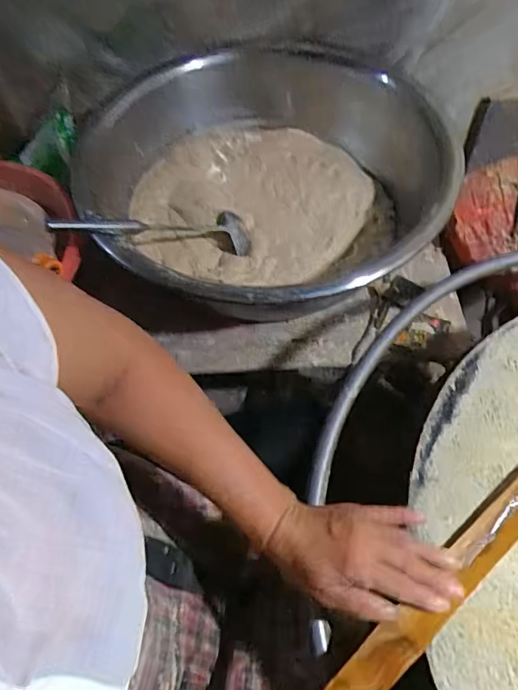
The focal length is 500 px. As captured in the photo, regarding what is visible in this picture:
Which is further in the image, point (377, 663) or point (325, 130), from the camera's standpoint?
point (325, 130)

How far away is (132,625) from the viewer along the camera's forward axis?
28.7 centimetres

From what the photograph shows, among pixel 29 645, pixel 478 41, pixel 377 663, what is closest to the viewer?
pixel 29 645

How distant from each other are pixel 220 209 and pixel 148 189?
0.163 m

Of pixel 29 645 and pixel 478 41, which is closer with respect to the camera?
pixel 29 645

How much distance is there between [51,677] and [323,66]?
3.414 feet

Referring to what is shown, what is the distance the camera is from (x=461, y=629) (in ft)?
1.368

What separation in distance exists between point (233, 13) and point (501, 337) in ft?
2.657

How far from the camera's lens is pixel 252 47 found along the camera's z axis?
1024mm

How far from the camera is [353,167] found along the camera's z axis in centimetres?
96.5

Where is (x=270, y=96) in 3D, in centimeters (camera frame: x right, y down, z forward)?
(2.5, -52.5, 106.3)

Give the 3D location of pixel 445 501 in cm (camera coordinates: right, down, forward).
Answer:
(17.5, 14.7, 47.4)

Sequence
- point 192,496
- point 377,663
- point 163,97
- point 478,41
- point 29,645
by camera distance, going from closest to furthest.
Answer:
point 29,645 < point 377,663 < point 192,496 < point 478,41 < point 163,97

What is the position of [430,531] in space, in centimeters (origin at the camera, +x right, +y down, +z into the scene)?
(15.7, 17.1, 46.2)

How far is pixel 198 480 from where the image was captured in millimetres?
427

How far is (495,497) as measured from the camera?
46.3cm

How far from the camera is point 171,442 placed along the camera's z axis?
16.27 inches

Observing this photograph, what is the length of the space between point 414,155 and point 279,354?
0.481 metres

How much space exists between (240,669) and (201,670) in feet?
0.334

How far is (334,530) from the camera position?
0.426 m

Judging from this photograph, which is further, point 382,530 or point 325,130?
point 325,130

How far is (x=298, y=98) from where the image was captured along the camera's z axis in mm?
1048

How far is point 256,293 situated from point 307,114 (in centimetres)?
59.4
